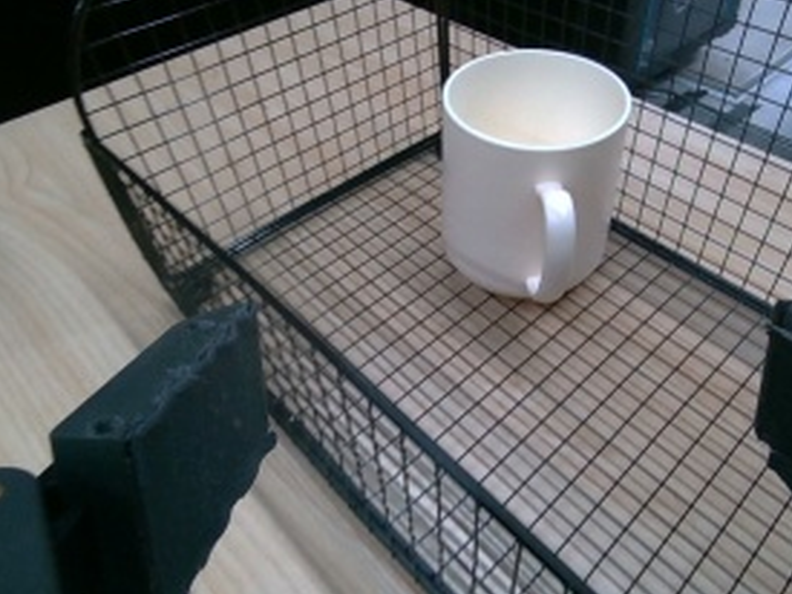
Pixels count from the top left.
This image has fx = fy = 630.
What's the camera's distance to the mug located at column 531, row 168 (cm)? around 24.5 centimeters
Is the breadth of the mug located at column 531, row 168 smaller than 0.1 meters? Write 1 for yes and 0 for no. 1
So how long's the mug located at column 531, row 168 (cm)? around 11.6 centimeters
